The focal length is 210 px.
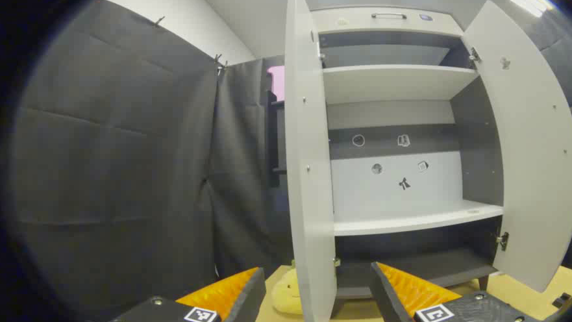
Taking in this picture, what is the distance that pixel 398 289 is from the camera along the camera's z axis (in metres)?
0.08

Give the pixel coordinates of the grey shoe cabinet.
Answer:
[415,219]

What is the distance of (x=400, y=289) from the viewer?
0.08 meters

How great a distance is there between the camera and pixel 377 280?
0.10 m

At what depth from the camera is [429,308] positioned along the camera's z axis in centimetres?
5.5

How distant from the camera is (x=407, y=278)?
0.289 feet

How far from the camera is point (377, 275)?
104 millimetres
